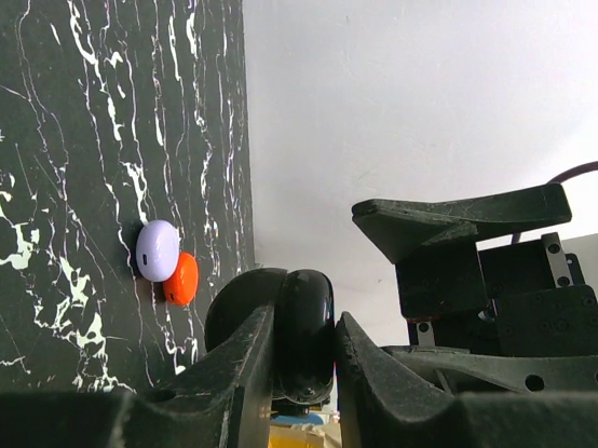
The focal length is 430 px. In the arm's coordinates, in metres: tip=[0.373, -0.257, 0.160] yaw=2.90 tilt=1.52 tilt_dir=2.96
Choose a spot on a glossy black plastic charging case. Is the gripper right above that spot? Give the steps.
Glossy black plastic charging case: at (304, 289)
Spot straight below the gripper: left of the image
Error right in the image ≈ 0.002 m
Error up in the image ≈ 0.013 m
Image right, in the arm's axes = (cos(yaw), sin(yaw)) = (cos(2.90), sin(2.90)) = (-0.971, 0.239)
Image up, in the arm's axes = (-sin(yaw), cos(yaw)) = (-0.239, -0.971)
Move = error right * image right + error up * image up = 0.002 * (-0.971, 0.239) + 0.013 * (-0.239, -0.971) = (-0.005, -0.012) m
New position = tip + move = (0.373, -0.257) + (-0.005, -0.012) = (0.368, -0.269) m
Distance to move = sqrt((-0.005)^2 + (-0.012)^2) = 0.013 m
Lined up (within 0.02 m)? 0.013 < 0.02, so yes
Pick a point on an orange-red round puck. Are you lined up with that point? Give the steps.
Orange-red round puck: at (181, 277)
Spot straight below the gripper: left of the image
Error right in the image ≈ 0.155 m
Error up in the image ≈ -0.163 m
Image right, in the arm's axes = (cos(yaw), sin(yaw)) = (cos(2.90), sin(2.90)) = (-0.971, 0.239)
Image up, in the arm's axes = (-sin(yaw), cos(yaw)) = (-0.239, -0.971)
Move = error right * image right + error up * image up = 0.155 * (-0.971, 0.239) + (-0.163) * (-0.239, -0.971) = (-0.112, 0.195) m
New position = tip + move = (0.373, -0.257) + (-0.112, 0.195) = (0.261, -0.062) m
Distance to move = sqrt((-0.112)^2 + 0.195^2) = 0.225 m
Lined up (within 0.02 m)? 0.225 >= 0.02, so no
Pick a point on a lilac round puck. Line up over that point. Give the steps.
Lilac round puck: at (158, 248)
Spot straight below the gripper: left of the image
Error right in the image ≈ 0.135 m
Error up in the image ≈ -0.107 m
Image right, in the arm's axes = (cos(yaw), sin(yaw)) = (cos(2.90), sin(2.90)) = (-0.971, 0.239)
Image up, in the arm's axes = (-sin(yaw), cos(yaw)) = (-0.239, -0.971)
Move = error right * image right + error up * image up = 0.135 * (-0.971, 0.239) + (-0.107) * (-0.239, -0.971) = (-0.106, 0.136) m
New position = tip + move = (0.373, -0.257) + (-0.106, 0.136) = (0.267, -0.121) m
Distance to move = sqrt((-0.106)^2 + 0.136^2) = 0.172 m
Lined up to begin with (within 0.02 m)? 0.172 >= 0.02, so no
